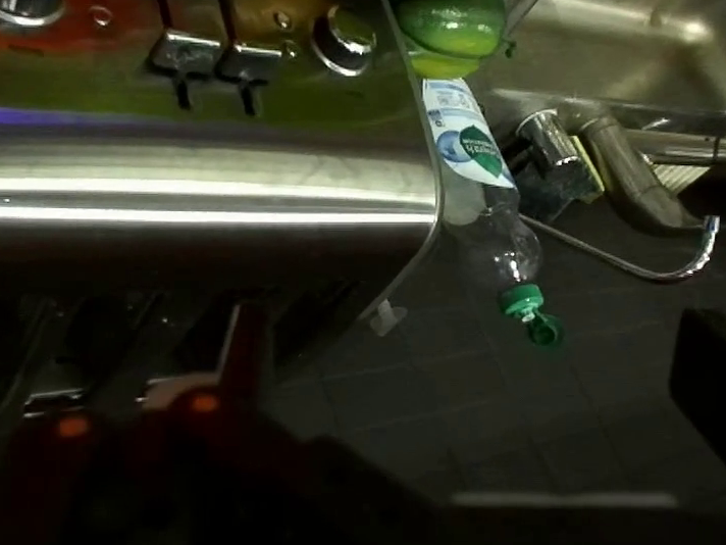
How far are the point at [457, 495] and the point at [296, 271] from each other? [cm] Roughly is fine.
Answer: Estimated: 32 centimeters.
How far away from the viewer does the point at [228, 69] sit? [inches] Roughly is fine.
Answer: 13 inches from the camera.
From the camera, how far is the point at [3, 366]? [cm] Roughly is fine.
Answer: The point at [3, 366] sits about 38 centimeters away.
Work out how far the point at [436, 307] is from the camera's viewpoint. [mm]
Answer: Estimated at 699 millimeters.
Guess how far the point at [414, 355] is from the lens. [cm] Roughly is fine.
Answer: Estimated at 66 centimeters.
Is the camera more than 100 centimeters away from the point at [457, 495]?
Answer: no
